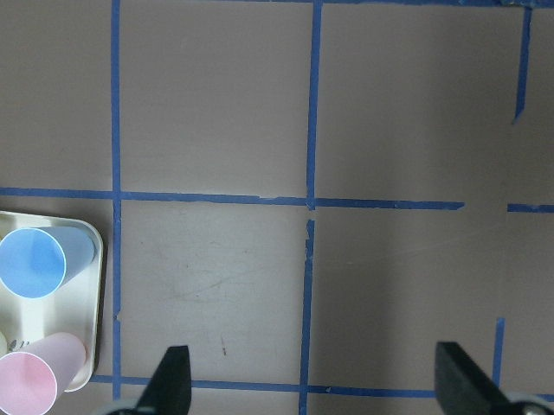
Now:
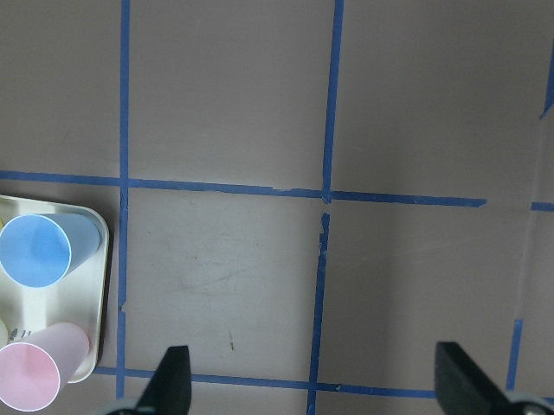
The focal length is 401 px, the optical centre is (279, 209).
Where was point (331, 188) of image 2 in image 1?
[316, 196]
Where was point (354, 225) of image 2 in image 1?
[338, 230]
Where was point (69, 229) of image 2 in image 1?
[64, 241]
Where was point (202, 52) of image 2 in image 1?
[188, 70]
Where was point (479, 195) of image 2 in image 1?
[457, 199]
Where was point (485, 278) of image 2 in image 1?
[466, 279]
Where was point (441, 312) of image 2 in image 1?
[425, 313]
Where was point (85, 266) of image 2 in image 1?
[80, 277]
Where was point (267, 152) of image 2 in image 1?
[253, 163]
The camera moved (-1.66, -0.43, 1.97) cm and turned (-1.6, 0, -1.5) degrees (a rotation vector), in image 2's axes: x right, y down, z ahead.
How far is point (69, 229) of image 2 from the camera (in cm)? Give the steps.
Same point in image 1: (64, 241)
Lens distortion: small
With the camera's turn undone = (64, 241) rotated by (1.6, 0, 1.5) degrees = (64, 224)
Shift in x = 64 − 69 = -5 px, too small to triangulate
Depth by eye ≈ 41.4 cm
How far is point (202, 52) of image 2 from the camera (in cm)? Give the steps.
Same point in image 1: (188, 70)
Lens distortion: small
With the camera's turn undone = (188, 70) rotated by (1.6, 0, 1.5) degrees = (191, 55)
Shift in x = 191 − 202 = -11 px
Pixels from centre = 191 − 279 = -88 px
Depth = (focal length × move right − pixels from centre × move ahead) ÷ shift = (401 × (-1.66) − (-88) × 1.97) ÷ (-11) = (-665.66 − (-173.36)) ÷ (-11) = -492.3 ÷ (-11) = 44.8 cm
